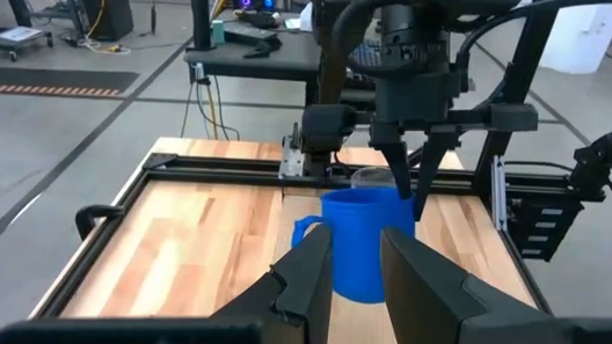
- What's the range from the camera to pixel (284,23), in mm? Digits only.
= 1605
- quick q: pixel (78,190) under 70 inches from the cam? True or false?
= false
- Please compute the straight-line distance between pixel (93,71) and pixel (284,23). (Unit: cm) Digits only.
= 312.5
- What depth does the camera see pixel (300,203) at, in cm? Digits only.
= 90.0
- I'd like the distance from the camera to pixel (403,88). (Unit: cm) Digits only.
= 30.1
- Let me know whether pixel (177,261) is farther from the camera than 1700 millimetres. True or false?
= false
